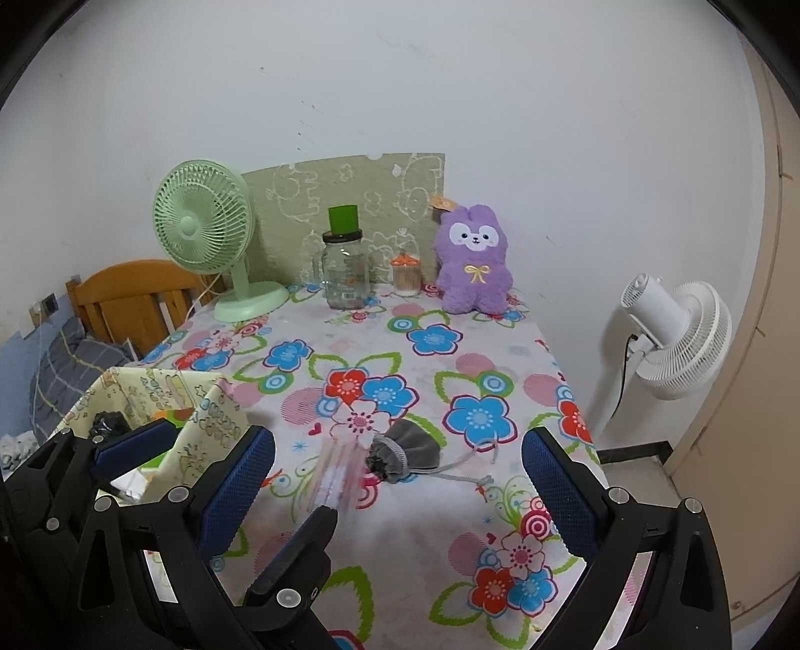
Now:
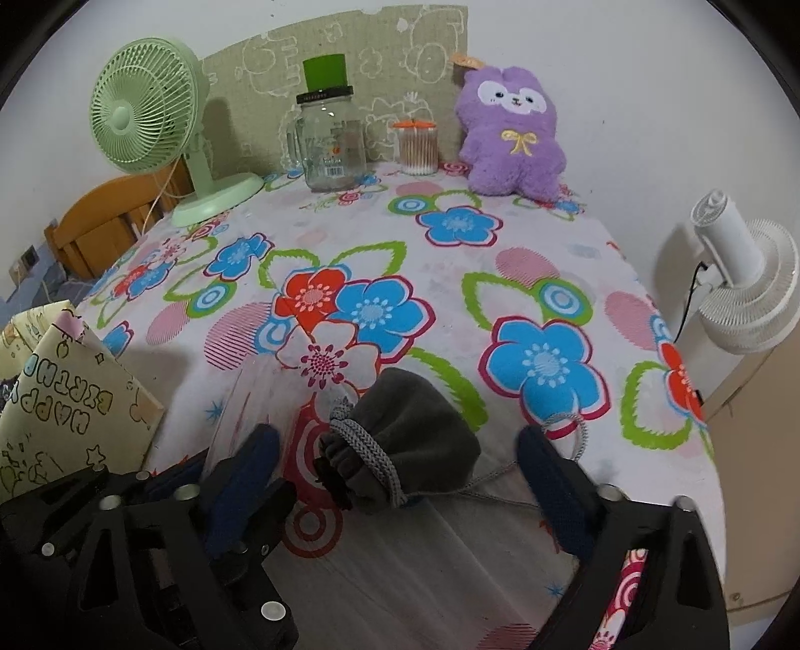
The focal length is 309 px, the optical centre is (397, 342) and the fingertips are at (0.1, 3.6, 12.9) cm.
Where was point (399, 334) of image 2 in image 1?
[400, 406]
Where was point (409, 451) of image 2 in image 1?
[412, 448]
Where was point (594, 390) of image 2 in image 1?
[507, 429]
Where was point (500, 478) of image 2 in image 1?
[452, 467]
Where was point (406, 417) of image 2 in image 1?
[408, 436]
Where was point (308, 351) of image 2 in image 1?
[351, 415]
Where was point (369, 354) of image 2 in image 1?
[385, 416]
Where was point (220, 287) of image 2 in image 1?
[281, 376]
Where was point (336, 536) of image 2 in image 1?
[375, 498]
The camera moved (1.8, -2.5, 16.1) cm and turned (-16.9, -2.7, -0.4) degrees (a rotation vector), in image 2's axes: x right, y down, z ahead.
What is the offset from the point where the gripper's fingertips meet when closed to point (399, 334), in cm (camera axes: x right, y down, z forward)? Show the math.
In image 1: (400, 406)
Lens distortion: too large to triangulate
Estimated depth ~ 18.5 cm
Right of the camera = (x - centre x) * depth / focal length = (399 - 397) * 18.5 / 309 = 0.1 cm
Down from the camera = (y - centre y) * depth / focal length = (334 - 342) * 18.5 / 309 = -0.5 cm
From the fingertips = (right, down, depth) - fingertips = (0.1, -0.5, 18.5) - (0.1, 3.6, 12.9) = (0.0, -4.1, 5.6) cm
Between the fingers? no
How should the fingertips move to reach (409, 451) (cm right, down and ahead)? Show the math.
In image 1: (412, 448)
Lens distortion: too large to triangulate
Estimated depth ~ 10.2 cm
Right of the camera ~ 0.4 cm
Down from the camera ~ 3.8 cm
From the fingertips = (right, down, depth) - fingertips = (0.4, 3.8, 10.2) - (0.1, 3.6, 12.9) = (0.3, 0.2, -2.7) cm
Between the fingers? maybe
